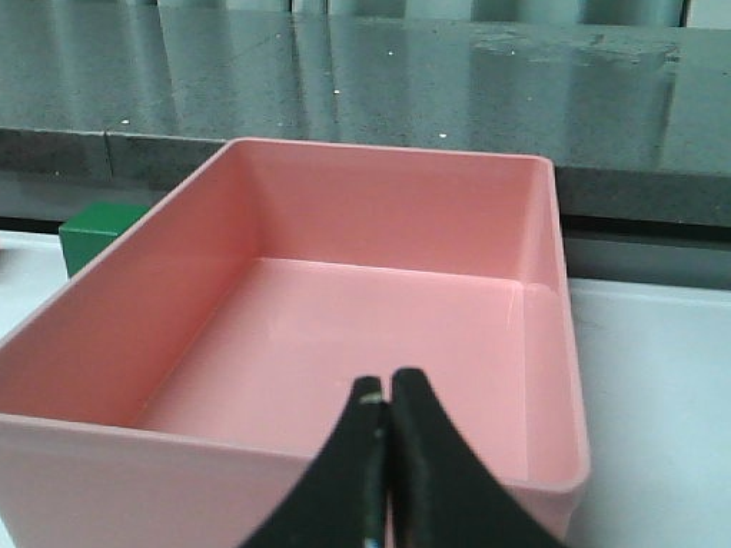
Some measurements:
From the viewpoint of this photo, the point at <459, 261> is 20.9 inches away.
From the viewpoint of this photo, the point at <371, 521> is 2.9 inches away.
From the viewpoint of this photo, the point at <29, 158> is 22.3 inches away.
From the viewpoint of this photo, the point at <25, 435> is 10.3 inches away.
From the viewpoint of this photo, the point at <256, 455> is 9.7 inches away.
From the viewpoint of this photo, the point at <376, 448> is 3.5 inches away.
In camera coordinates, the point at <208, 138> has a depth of 21.3 inches.
